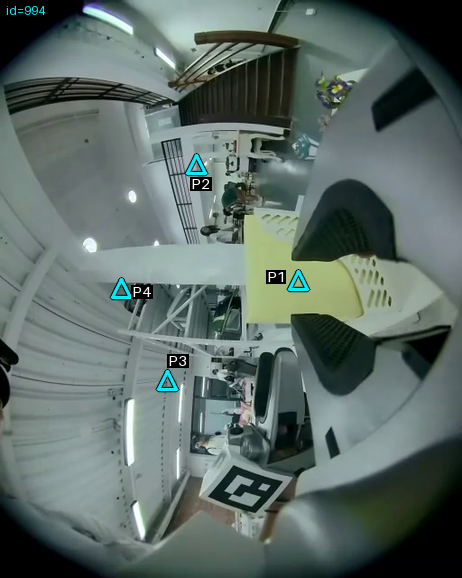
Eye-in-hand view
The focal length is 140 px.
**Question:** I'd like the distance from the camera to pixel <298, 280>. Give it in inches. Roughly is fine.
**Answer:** around 8 inches

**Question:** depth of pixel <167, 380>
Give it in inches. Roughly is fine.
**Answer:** around 136 inches

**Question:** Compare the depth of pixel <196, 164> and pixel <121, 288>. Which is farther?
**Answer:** pixel <196, 164>

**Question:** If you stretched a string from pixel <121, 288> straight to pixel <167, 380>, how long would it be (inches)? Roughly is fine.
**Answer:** around 131 inches

